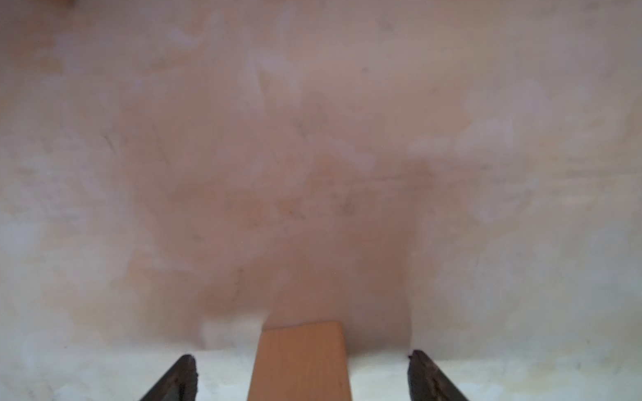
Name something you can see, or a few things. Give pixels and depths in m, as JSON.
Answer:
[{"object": "table", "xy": [293, 139], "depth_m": 0.075}]

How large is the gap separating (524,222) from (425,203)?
0.096 ft

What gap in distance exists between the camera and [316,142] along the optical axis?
0.075m

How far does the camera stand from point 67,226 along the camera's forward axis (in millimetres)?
82

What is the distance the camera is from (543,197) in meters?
0.082

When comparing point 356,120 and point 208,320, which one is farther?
point 208,320

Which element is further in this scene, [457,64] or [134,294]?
[134,294]

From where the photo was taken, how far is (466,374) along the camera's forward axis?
10.5 centimetres

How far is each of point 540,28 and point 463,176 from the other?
0.113 feet

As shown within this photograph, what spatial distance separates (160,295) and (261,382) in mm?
45

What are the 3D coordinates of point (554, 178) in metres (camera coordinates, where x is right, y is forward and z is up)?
(0.063, 0.081, 0.005)

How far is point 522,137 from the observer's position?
77mm

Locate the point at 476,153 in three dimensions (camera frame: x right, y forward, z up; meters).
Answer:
(0.041, 0.078, 0.012)

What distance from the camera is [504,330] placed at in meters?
0.098

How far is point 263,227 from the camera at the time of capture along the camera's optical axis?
83 millimetres

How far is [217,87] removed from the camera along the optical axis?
7.0 cm

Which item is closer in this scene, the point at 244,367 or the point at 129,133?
the point at 129,133

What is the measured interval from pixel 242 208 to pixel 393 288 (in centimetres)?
5.4
